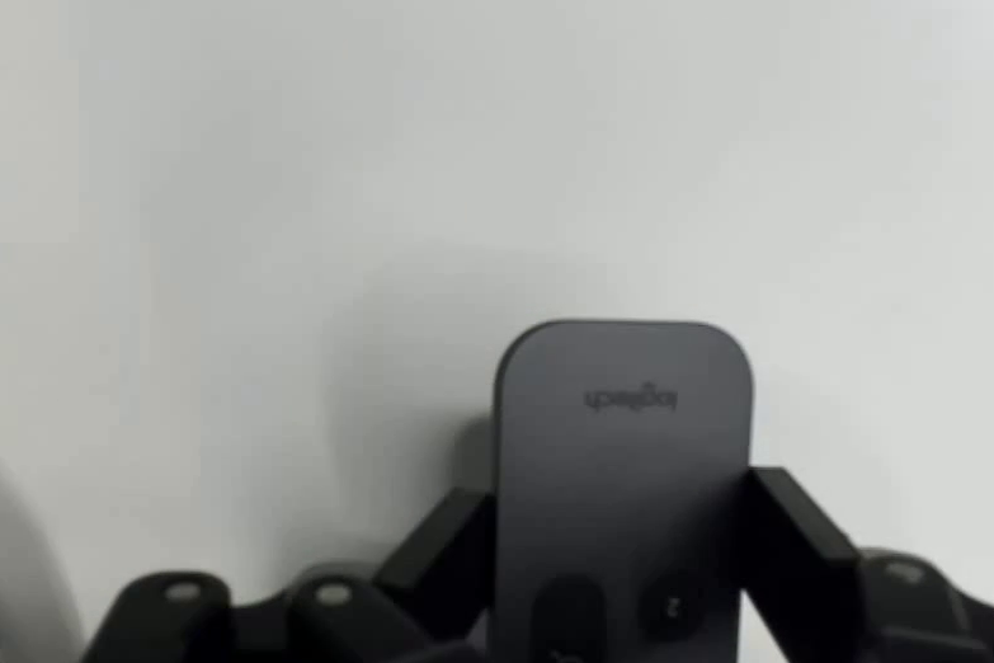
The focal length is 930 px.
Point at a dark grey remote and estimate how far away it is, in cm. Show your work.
Location: (623, 394)
Endpoints: (497, 520), (734, 525)
Span in pixels = sqrt((734 - 497)^2 + (525 - 520)^2) = 237 px
Real span ≈ 4.2 cm
Depth = focal length * real span / span in pixels = 930 * 4.2 / 237 = 16.5 cm
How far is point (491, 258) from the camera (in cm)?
22.1
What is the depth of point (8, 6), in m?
0.222
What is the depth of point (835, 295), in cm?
22.6
